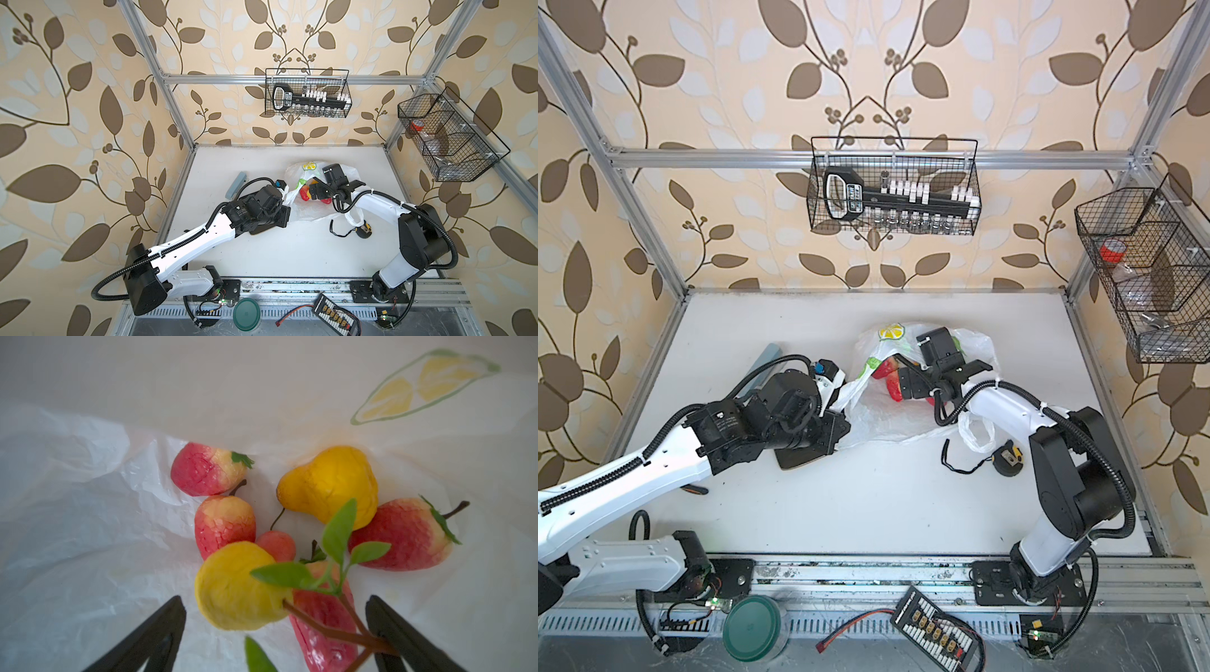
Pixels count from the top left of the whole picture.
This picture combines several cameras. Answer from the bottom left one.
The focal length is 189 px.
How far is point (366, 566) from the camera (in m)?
0.164
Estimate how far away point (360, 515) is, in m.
0.137
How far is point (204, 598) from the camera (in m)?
0.111
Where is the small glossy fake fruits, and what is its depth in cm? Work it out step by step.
Position in the image: (224, 525)
Edge pixels: (195, 532), (253, 511)
Size in pixels = √((253 − 195)² + (532 − 511)²) = 62 px
True size ≈ 5.1 cm
Depth = focal length × true size / size in pixels = 189 × 5.1 / 62 = 15.5 cm
